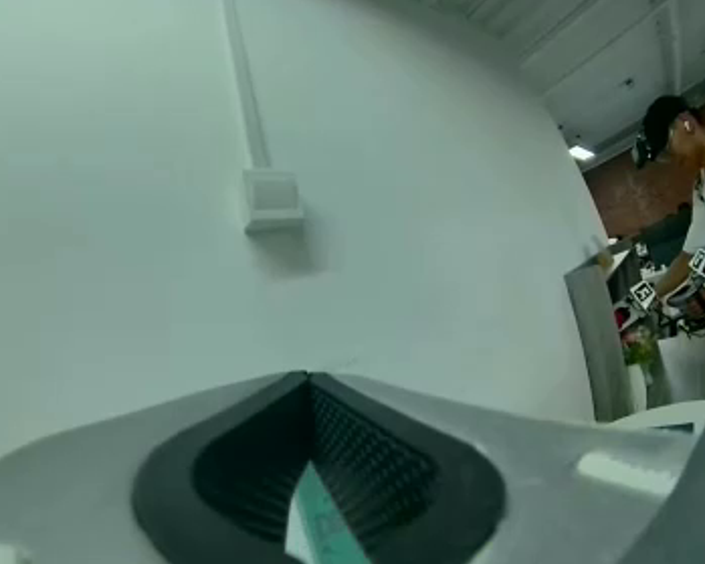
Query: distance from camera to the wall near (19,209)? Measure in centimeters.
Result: 24.4
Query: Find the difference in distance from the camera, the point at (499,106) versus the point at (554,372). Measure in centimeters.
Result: 30.6
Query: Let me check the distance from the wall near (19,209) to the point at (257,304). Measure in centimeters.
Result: 35.3
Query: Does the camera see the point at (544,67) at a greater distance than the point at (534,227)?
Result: Yes
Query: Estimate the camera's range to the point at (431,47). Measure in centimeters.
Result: 95.8
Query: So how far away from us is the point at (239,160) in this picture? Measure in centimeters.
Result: 43.6
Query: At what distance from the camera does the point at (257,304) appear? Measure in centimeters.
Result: 41.4
